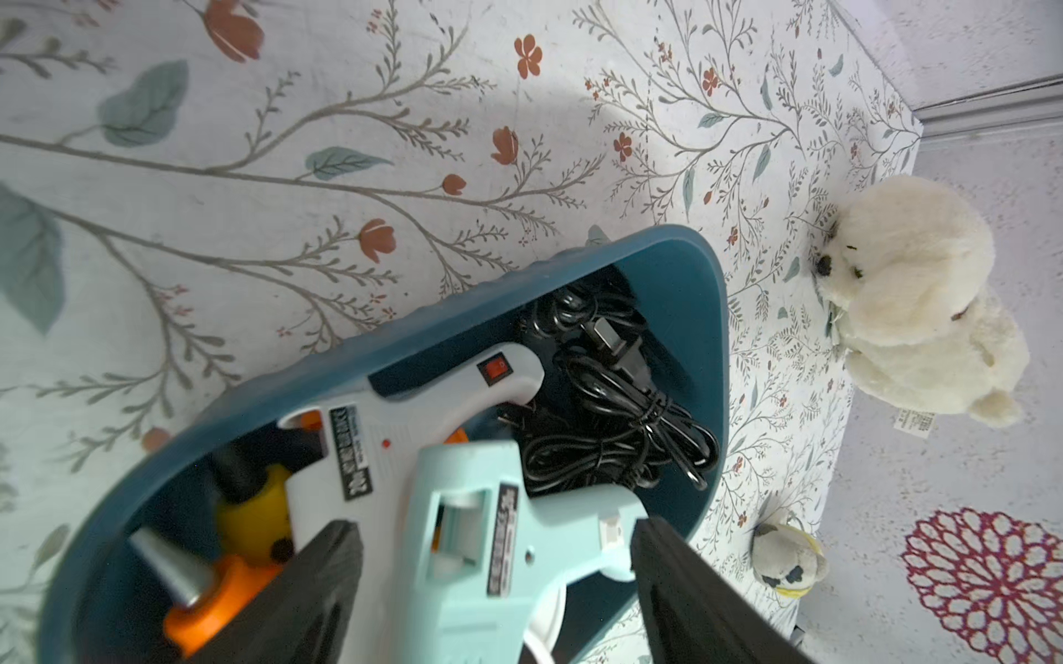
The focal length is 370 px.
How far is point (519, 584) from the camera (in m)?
0.11
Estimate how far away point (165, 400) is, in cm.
12.6
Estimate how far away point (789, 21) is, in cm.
26.4
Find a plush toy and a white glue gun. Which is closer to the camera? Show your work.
Plush toy: pixel (788, 551), depth ≈ 40.7 cm
White glue gun: pixel (356, 487), depth ≈ 11.6 cm
Comparison: 11.6 < 40.7
Answer: white glue gun
